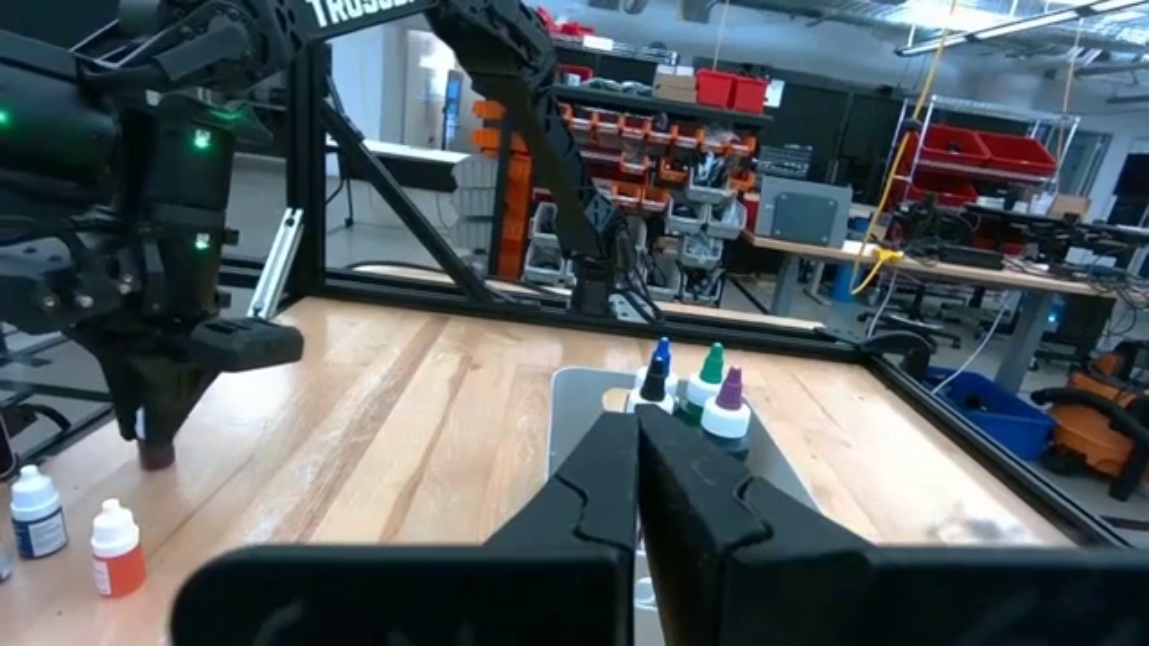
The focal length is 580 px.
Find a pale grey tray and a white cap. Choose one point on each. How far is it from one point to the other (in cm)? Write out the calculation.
Pale grey tray: pixel (580, 386), depth ≈ 41.8 cm
White cap: pixel (114, 526), depth ≈ 27.1 cm
Offset across the image ≈ 22.8 cm
Depth offset = 41.8 − 27.1 = 14.7 cm
Distance = √(offset across the image² + depth offset²) = √(22.8² + 14.7²) = 27.1 cm
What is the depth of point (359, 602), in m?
0.036
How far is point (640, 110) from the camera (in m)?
2.240
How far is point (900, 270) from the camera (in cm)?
229.8
